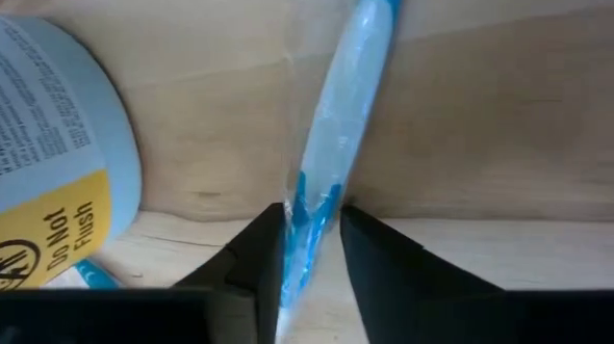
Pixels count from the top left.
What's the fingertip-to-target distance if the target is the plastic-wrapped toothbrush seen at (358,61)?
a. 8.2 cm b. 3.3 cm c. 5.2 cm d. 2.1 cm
c

